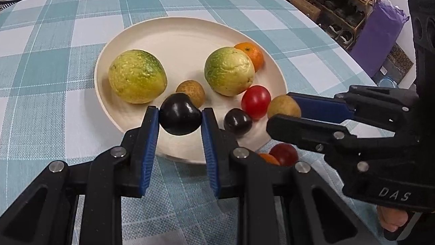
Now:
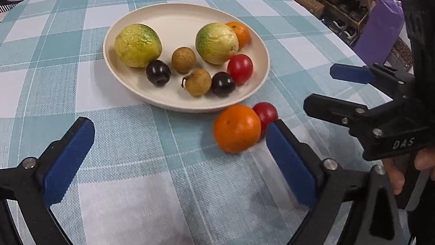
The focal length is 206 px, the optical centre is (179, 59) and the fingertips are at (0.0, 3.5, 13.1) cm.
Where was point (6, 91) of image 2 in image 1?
out of view
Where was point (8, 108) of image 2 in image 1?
out of view
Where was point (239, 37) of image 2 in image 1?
[254, 63]
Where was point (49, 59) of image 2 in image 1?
[32, 85]
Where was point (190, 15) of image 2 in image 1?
[194, 31]
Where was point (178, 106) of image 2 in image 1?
[190, 159]
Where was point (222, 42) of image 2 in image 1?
[238, 73]
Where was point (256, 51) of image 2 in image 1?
[270, 76]
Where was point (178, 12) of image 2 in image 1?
[180, 28]
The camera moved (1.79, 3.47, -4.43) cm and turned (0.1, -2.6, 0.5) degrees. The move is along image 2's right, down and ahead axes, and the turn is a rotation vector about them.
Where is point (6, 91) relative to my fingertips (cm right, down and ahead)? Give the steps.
In image 1: out of view, so can't triangulate
Depth ~ 19.7 cm
Right of the camera ~ -22.8 cm
Down from the camera ~ 4.2 cm
Offset = (right, down, depth) - fingertips = (-22.8, 4.2, 19.7) - (0.0, 3.5, 13.1) = (-22.8, 0.7, 6.6) cm
Would closing now pinch that exact spot? no
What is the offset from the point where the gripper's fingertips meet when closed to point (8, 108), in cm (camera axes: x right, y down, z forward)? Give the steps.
In image 1: out of view, so can't triangulate
Depth ~ 17.9 cm
Right of the camera ~ -20.8 cm
Down from the camera ~ 5.9 cm
Offset = (right, down, depth) - fingertips = (-20.8, 5.9, 17.9) - (0.0, 3.5, 13.1) = (-20.8, 2.4, 4.8) cm
Would closing now pinch that exact spot? no
